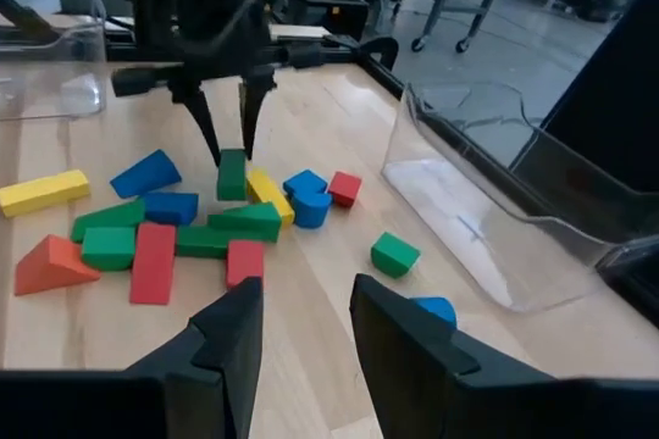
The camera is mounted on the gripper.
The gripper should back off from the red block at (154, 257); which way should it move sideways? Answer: Right
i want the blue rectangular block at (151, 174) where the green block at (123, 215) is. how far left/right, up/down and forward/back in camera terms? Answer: 0.7 cm left, 4.1 cm down, 5.5 cm back
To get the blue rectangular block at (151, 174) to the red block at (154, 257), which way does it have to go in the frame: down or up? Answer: Down
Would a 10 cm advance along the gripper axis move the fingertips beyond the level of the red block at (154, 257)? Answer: No
